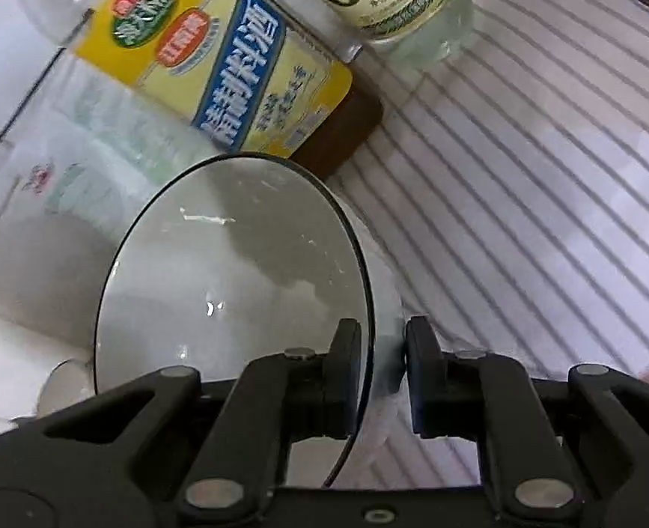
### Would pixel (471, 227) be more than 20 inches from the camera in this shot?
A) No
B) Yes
A

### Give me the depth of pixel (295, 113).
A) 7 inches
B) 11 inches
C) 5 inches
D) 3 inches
B

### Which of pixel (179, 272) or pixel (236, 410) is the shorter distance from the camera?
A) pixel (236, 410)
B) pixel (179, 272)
A

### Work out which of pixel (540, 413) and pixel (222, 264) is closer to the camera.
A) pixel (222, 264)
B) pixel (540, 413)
B

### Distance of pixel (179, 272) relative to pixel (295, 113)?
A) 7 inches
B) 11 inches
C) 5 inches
C

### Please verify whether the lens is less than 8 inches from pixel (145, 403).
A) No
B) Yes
B

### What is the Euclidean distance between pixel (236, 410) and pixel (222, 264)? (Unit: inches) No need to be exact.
5 inches

